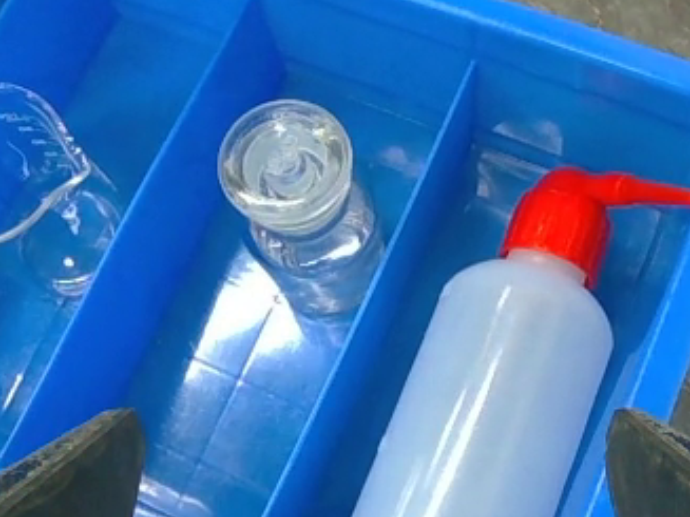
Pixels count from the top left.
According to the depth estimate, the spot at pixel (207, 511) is 0.295 metres from the camera.
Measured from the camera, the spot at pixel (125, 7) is 0.356 metres away.
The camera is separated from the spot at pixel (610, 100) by 0.259 metres.
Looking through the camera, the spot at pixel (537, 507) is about 0.236 metres away.
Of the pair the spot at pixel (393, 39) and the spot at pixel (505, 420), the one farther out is the spot at pixel (393, 39).
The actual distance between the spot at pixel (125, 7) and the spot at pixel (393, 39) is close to 0.132 metres.
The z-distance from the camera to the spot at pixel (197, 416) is 0.309 metres.
